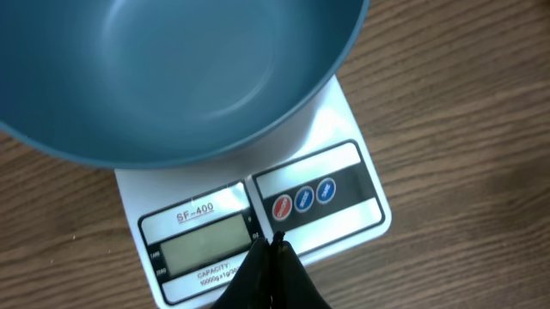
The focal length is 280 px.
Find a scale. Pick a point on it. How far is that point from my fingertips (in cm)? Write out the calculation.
Where the fingertips would meet: pixel (273, 253), depth ≈ 9.5 cm
Scale: pixel (295, 184), depth ≈ 17.1 cm
Ahead = object depth - fingertip depth = 17.1 - 9.5 = 7.6 cm
Right of the fingertips ≈ 1.2 cm
Down from the fingertips ≈ -1.5 cm
Straight-line distance = √(ahead² + right² + down²) = √(7.6² + 1.2² + (-1.5)²) = 7.8 cm
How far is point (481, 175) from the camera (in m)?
0.193
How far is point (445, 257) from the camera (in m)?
0.182
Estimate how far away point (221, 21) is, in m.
0.174
